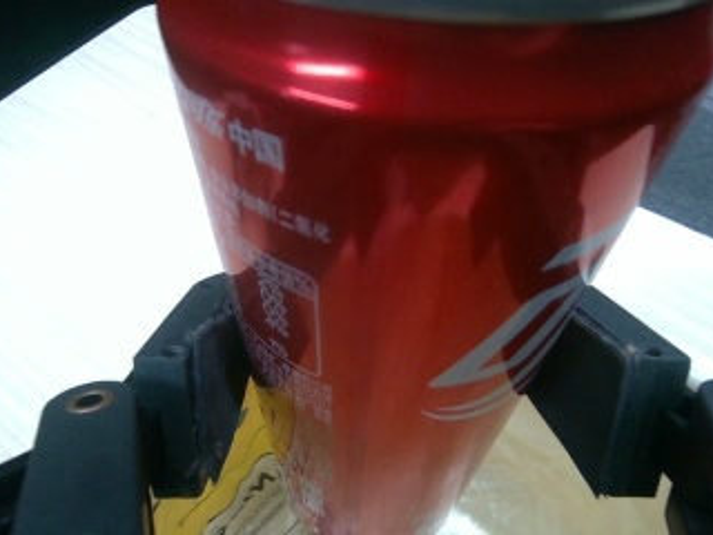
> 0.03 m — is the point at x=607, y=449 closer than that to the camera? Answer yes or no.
no
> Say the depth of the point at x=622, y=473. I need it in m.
0.074 m
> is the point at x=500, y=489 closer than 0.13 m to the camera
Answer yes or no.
no
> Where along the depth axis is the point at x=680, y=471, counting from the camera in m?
0.068 m
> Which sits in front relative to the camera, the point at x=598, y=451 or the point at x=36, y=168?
the point at x=598, y=451
